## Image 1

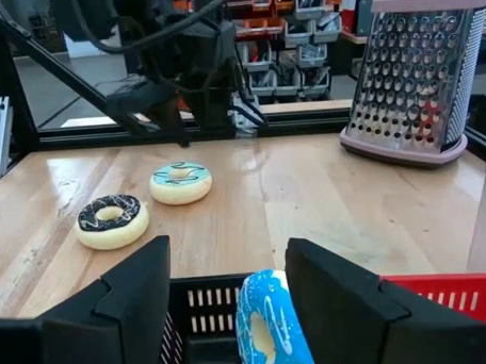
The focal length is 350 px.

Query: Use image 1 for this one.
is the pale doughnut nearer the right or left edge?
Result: Left
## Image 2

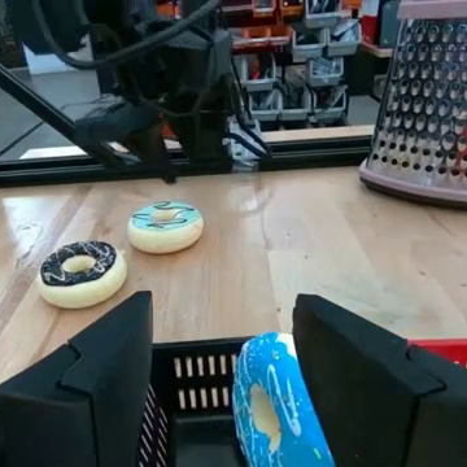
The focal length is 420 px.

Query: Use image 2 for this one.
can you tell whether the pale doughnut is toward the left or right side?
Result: Left
